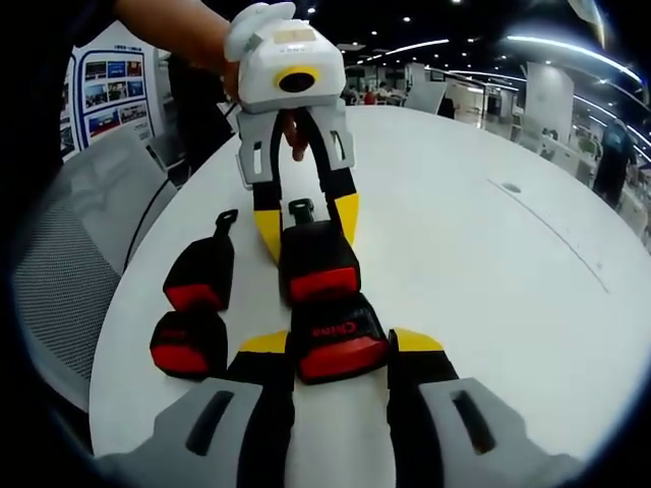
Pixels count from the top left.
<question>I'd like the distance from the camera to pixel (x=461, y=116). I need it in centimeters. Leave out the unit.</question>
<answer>394.0</answer>
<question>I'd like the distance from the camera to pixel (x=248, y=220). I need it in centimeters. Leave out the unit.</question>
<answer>24.9</answer>
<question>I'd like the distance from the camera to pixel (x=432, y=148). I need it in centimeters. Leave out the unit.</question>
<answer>45.3</answer>
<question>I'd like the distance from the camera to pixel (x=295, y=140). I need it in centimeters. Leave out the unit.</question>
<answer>19.4</answer>
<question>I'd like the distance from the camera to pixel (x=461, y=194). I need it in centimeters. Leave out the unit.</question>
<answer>27.3</answer>
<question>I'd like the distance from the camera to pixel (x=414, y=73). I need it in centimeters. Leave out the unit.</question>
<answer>437.4</answer>
